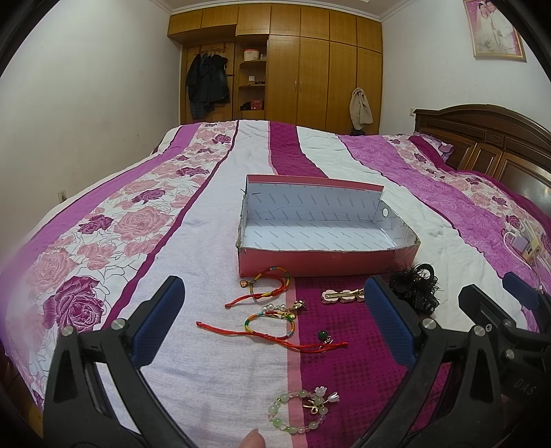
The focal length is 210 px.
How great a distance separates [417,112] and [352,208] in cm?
202.7

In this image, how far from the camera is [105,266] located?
235 mm

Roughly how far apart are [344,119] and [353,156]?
177.4 cm

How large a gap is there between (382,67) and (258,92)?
1850mm

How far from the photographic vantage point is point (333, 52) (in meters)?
2.02

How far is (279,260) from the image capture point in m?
0.25

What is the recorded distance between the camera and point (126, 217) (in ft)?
1.21

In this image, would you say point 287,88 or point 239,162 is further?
point 287,88

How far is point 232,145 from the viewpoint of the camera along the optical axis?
1.05 metres

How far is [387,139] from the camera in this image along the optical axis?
1.30 meters

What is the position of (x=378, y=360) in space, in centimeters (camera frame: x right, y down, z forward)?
(10.5, 13.8, 15.4)

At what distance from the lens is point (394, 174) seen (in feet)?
2.69

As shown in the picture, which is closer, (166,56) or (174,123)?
(166,56)

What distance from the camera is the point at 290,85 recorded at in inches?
88.66

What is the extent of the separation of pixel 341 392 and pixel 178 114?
356.6 centimetres

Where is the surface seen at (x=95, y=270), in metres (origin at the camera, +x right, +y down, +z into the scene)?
(-0.258, 0.074, 0.222)

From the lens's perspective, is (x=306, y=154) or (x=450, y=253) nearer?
(x=450, y=253)
